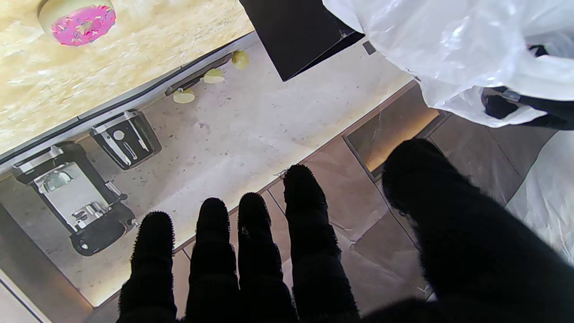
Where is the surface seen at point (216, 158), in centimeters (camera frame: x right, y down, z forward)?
(-13.3, -0.5, 54.7)

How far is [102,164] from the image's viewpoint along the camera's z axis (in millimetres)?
497

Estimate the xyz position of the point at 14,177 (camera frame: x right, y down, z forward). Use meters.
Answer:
(-0.470, 0.030, 0.430)

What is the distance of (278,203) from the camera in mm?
568

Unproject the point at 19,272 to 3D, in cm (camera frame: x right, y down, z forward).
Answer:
(-45.7, 19.8, 42.5)

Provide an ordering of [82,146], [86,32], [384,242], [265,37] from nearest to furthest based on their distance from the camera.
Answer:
[86,32]
[265,37]
[82,146]
[384,242]

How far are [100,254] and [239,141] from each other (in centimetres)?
35.9

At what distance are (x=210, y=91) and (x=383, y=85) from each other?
456 millimetres

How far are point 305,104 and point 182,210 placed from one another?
1.226 feet

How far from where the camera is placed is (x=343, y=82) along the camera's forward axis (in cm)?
63.5

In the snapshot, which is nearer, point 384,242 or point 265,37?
point 265,37

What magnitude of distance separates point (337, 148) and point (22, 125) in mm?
588

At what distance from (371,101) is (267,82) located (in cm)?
28.3

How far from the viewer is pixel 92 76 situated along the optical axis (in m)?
0.35

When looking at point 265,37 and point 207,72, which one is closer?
point 265,37

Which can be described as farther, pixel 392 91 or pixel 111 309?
pixel 392 91

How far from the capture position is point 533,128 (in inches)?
32.04

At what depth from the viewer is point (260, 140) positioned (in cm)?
56.6

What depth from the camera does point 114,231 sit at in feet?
1.62

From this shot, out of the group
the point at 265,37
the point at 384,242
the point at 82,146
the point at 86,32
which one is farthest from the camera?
the point at 384,242

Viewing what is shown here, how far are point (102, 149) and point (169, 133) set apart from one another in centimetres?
13.2

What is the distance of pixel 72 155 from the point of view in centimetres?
46.9

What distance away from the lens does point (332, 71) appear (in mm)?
631
